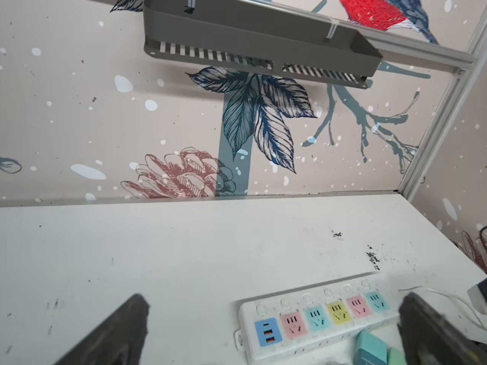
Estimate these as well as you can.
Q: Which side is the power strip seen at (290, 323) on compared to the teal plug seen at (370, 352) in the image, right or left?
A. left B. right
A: A
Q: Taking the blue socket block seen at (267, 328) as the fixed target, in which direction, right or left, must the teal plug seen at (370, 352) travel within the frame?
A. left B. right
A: A
